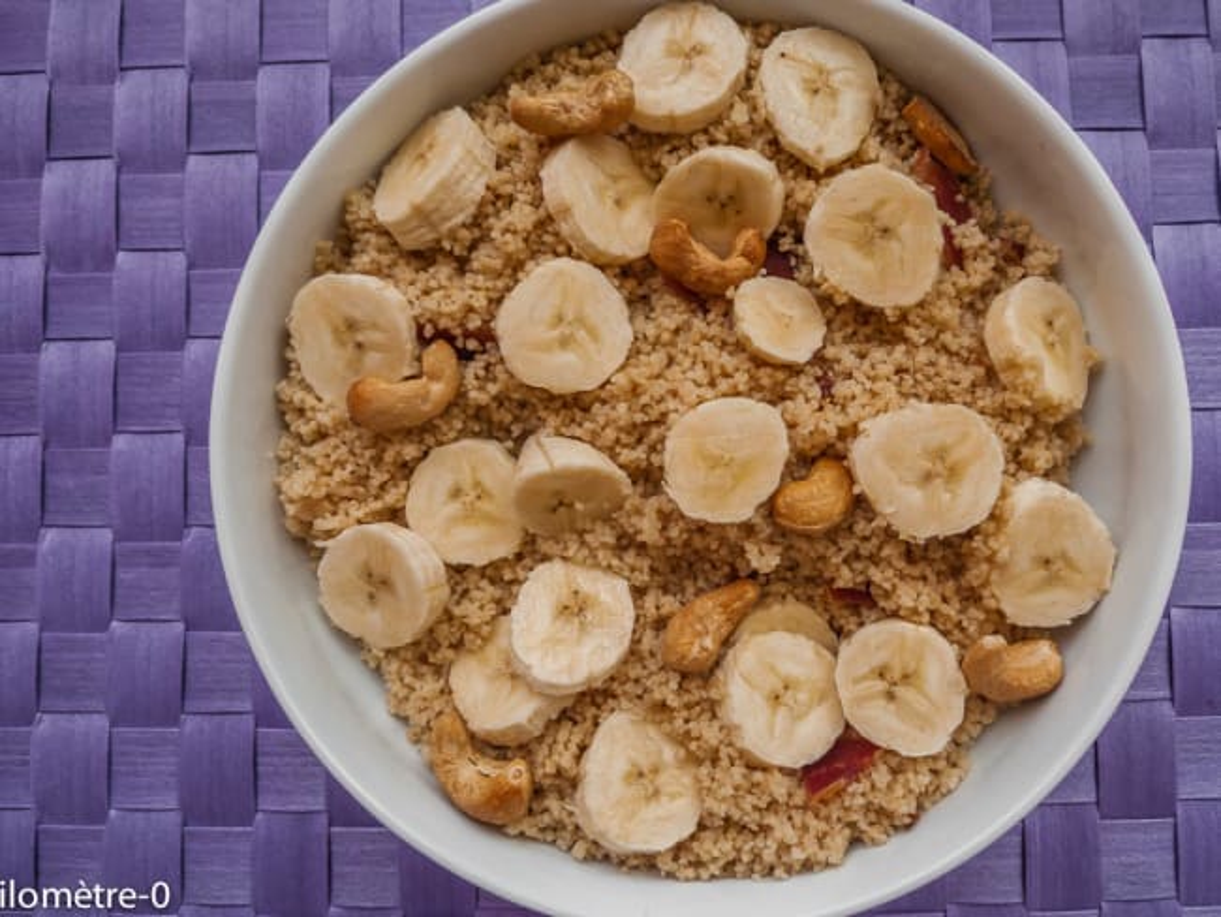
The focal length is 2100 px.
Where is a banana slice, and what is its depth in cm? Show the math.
Pixel: (928, 468)
Edge pixels: (850, 453), (1000, 481)
Size in pixels = sqrt((1000 - 850)**2 + (481 - 453)**2) = 153 px
Actual size ~ 3.2 cm
Depth = focal length * actual size / size in pixels = 2100 * 3.2 / 153 = 43.9 cm
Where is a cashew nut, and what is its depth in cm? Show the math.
Pixel: (577, 108)
Edge pixels: (513, 119), (635, 96)
Size in pixels = sqrt((635 - 513)**2 + (119 - 96)**2) = 124 px
Actual size ~ 2.6 cm
Depth = focal length * actual size / size in pixels = 2100 * 2.6 / 124 = 44.0 cm
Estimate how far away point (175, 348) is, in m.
0.506
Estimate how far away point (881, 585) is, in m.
0.445
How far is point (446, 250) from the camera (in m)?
0.455
